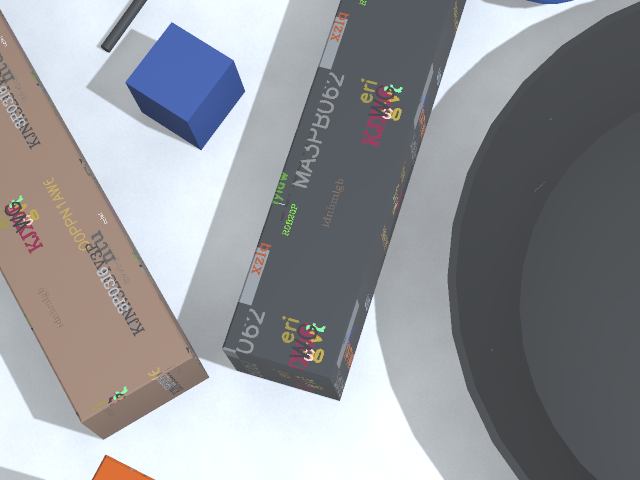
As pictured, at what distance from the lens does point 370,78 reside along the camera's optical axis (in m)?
0.585

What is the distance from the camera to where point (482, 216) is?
567 mm

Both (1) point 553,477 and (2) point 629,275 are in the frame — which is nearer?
(1) point 553,477

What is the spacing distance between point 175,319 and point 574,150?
0.561 ft

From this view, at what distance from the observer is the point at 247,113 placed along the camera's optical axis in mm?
628

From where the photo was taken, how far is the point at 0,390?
602mm

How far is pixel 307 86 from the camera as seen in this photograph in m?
0.629

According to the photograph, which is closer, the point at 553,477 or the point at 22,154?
the point at 553,477

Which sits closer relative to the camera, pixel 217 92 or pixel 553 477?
pixel 553 477

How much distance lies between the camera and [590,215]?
595mm

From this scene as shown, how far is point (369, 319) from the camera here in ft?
1.954

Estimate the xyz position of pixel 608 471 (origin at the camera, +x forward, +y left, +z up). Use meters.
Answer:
(0.564, -0.108, -0.086)

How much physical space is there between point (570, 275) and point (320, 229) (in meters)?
0.101

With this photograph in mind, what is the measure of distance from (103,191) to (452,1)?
16.1cm

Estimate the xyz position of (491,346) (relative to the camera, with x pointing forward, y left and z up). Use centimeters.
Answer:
(56.0, -6.3, -3.9)

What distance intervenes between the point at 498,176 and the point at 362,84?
0.209 feet

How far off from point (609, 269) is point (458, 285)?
7.2cm

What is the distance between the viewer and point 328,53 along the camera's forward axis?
590mm

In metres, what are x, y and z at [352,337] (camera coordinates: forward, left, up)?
(0.574, -0.012, -0.037)

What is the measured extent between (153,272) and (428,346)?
11.5 centimetres

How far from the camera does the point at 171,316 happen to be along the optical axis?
0.574 m
